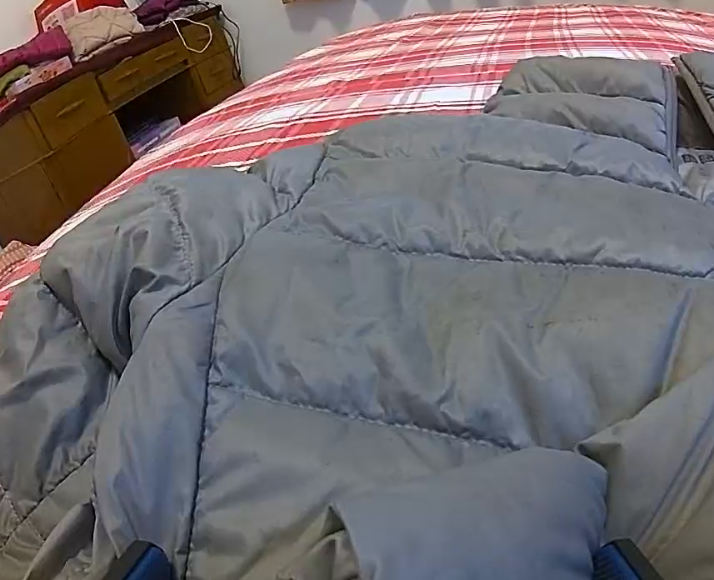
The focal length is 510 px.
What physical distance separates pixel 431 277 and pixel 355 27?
214.8 cm

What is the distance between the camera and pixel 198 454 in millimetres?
115

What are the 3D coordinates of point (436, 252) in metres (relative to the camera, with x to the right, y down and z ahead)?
(0.024, -0.012, 0.160)

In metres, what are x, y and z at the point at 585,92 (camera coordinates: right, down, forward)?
(0.119, -0.113, 0.245)

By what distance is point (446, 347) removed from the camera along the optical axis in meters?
0.125

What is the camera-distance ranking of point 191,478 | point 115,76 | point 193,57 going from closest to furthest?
point 191,478, point 115,76, point 193,57

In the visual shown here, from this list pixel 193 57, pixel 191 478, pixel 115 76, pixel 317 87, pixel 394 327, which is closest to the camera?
pixel 191 478

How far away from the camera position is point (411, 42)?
73.9 cm

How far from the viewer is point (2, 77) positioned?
134.9 cm

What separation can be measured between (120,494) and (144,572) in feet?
0.071

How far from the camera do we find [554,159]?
0.667ft

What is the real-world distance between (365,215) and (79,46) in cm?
187.3

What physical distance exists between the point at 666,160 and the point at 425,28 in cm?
78.0

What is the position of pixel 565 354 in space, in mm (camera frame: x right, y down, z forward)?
(50, 14, 117)

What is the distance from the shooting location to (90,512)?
0.391 feet

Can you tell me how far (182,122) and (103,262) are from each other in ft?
6.940

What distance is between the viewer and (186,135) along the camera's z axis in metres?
0.565

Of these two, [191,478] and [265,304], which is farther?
[265,304]

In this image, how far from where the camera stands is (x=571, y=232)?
15.9cm

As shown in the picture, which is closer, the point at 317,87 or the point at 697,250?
the point at 697,250

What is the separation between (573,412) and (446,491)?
45mm

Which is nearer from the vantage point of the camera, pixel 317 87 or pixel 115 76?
pixel 317 87

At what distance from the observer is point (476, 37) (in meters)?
0.675
